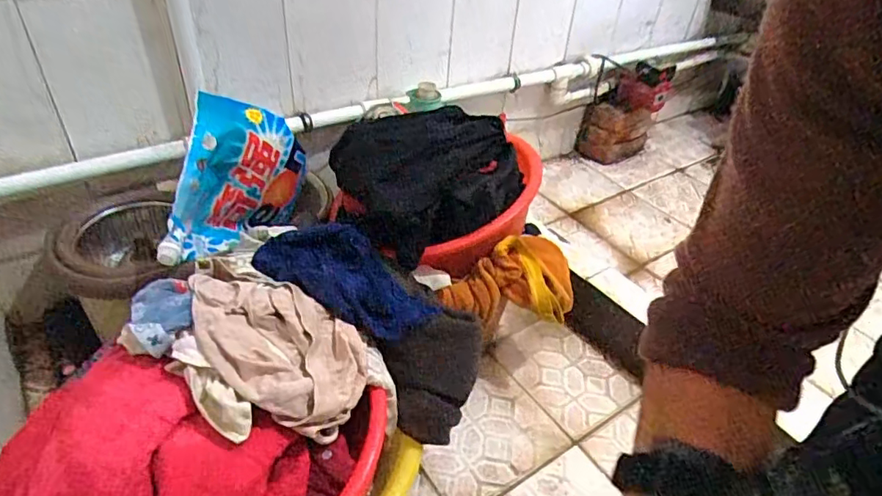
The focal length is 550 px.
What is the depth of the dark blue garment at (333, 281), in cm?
76.8
